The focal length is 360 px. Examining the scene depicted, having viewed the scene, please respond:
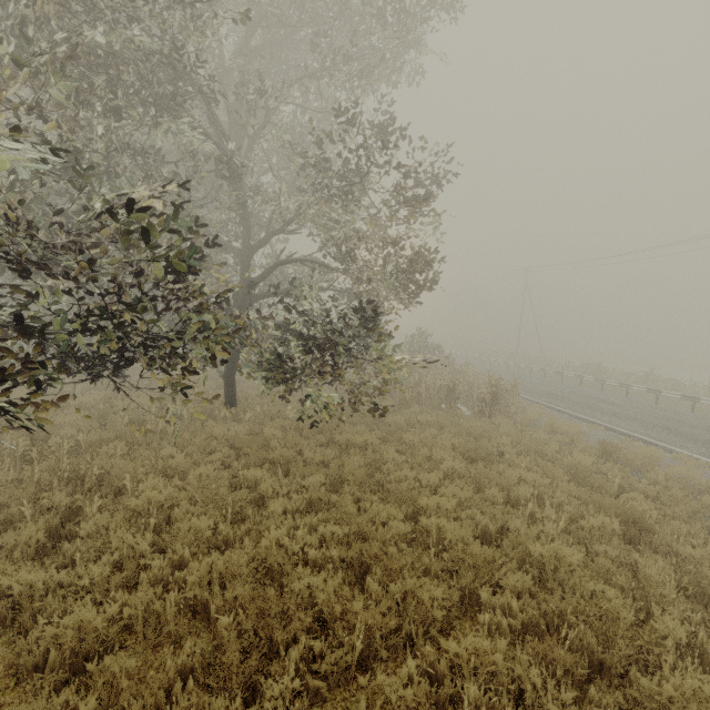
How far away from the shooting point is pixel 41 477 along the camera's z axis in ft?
20.0

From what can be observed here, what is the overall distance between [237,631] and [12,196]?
266 inches

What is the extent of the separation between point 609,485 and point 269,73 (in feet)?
54.0

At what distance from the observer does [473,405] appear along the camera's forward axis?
1591cm

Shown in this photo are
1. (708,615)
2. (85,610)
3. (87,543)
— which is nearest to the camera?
(85,610)

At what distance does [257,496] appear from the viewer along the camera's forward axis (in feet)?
20.8

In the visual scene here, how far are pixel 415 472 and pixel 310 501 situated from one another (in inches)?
97.0

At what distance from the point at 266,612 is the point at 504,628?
2.72 metres

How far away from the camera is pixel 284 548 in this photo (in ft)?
17.0

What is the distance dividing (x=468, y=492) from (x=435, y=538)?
154cm

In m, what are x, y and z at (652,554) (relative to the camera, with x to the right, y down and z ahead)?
(4.70, 3.14, 5.61)

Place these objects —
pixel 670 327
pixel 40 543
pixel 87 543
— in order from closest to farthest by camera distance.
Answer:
pixel 40 543
pixel 87 543
pixel 670 327

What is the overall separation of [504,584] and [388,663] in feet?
6.06

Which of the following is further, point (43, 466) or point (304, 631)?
point (43, 466)

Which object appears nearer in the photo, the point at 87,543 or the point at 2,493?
the point at 87,543

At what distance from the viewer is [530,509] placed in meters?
6.96

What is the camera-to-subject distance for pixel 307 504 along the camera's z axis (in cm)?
677

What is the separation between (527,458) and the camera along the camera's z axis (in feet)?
29.9

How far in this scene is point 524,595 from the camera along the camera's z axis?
4.62m

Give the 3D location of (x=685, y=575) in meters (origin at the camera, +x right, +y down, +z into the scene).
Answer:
(4.87, 3.25, 5.24)

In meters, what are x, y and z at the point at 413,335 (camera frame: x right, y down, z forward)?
(4.19, -1.40, 25.56)

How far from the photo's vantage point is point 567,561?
4812 millimetres

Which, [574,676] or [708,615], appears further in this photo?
[708,615]
